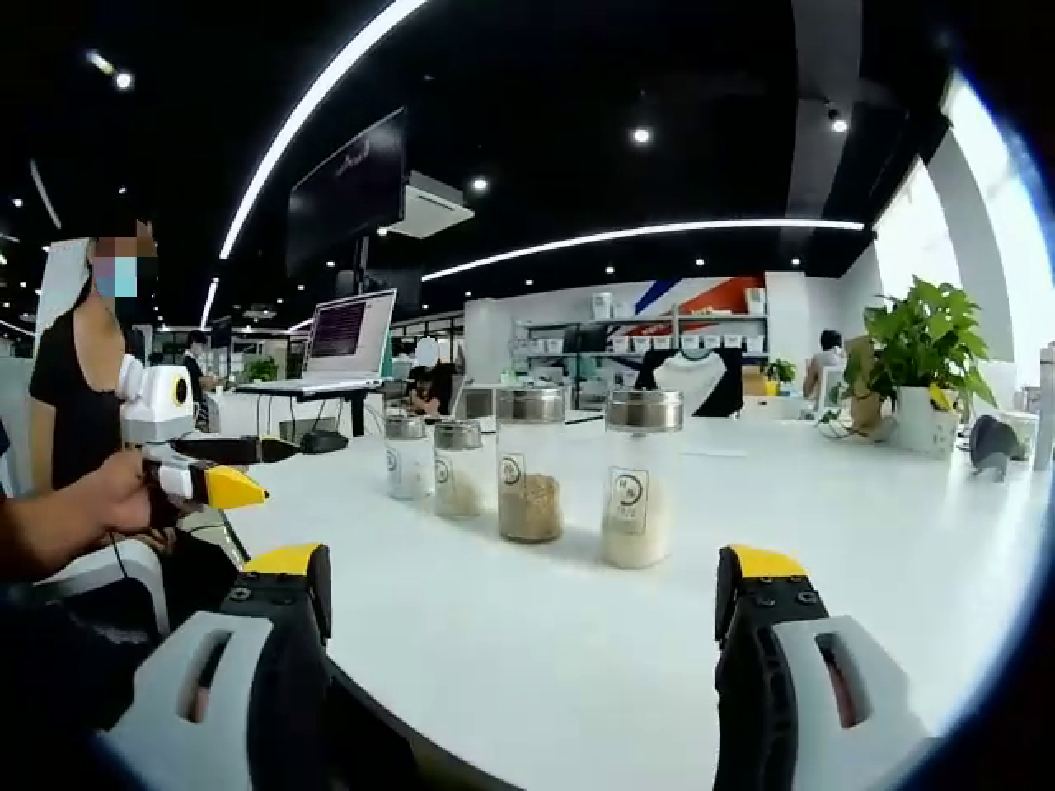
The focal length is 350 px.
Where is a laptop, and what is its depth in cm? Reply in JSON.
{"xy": [350, 328], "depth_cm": 86.8}
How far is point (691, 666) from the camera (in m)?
0.11
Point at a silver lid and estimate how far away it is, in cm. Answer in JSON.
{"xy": [635, 411], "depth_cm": 20.4}
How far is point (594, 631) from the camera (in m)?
0.15
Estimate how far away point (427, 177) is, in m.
2.76
